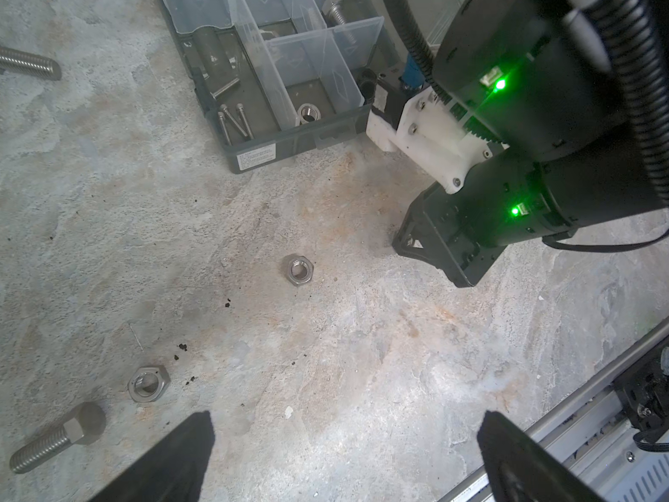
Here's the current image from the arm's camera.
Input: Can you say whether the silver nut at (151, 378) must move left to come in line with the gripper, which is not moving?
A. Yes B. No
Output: B
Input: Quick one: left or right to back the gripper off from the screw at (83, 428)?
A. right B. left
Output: A
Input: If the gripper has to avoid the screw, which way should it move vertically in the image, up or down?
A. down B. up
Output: B
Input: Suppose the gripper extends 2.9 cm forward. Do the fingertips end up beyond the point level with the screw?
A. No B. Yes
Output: A
